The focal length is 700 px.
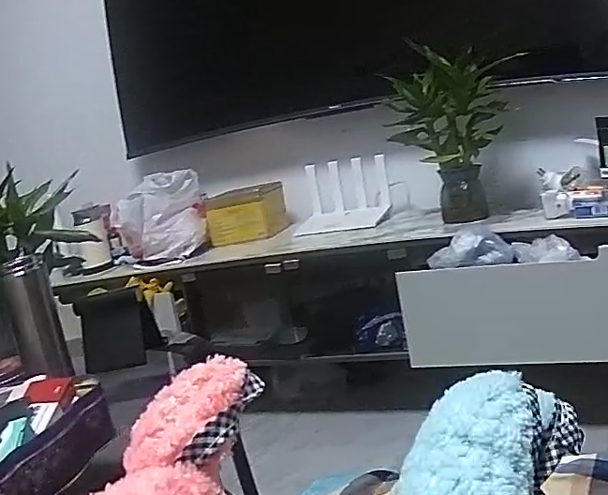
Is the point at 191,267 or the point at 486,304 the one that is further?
the point at 191,267

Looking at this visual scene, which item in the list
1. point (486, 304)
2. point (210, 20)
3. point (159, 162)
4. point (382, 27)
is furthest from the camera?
point (159, 162)

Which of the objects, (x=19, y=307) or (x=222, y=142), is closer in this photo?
(x=19, y=307)

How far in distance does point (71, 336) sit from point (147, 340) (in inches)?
4.85

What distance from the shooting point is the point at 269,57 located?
72.69 inches

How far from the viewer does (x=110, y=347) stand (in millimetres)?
948

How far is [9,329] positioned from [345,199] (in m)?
1.095

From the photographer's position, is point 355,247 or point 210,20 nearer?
point 355,247

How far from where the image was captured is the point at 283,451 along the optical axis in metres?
1.589

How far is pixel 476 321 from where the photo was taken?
1.332m

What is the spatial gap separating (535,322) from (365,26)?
2.895ft

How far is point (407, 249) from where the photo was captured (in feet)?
4.844

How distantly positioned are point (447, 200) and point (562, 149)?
1.127 ft

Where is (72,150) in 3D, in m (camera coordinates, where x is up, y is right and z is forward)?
(0.357, -0.799, 2.305)

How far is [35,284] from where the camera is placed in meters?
0.884

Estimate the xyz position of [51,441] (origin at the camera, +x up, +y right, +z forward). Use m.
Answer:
(-0.163, -0.239, 0.597)

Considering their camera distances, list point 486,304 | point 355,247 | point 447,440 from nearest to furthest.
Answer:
point 447,440 < point 486,304 < point 355,247

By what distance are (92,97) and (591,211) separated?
1614 millimetres

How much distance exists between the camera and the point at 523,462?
0.143 meters

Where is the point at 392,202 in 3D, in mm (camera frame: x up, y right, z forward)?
(118, 225, 1797)

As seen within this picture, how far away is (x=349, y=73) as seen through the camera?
1761 millimetres

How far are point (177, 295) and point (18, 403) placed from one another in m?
1.106

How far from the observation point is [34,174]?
95.15 inches
